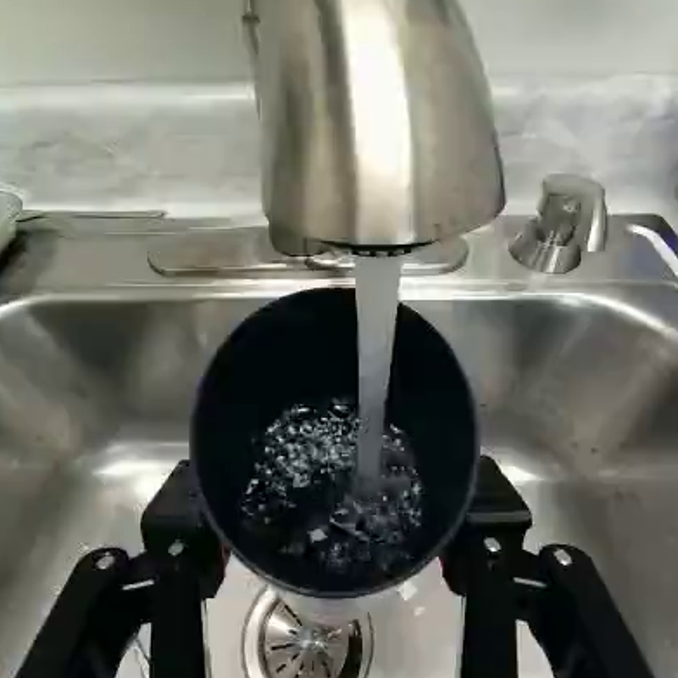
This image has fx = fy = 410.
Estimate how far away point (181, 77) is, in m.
0.34
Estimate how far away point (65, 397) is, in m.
0.38
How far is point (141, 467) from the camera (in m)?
0.44
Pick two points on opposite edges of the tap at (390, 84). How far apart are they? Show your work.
Real size: about 4.8 cm
Opposite edges: (257, 99), (485, 75)
Size in pixels = sqrt((485 - 257)^2 + (99 - 75)^2) = 229 px
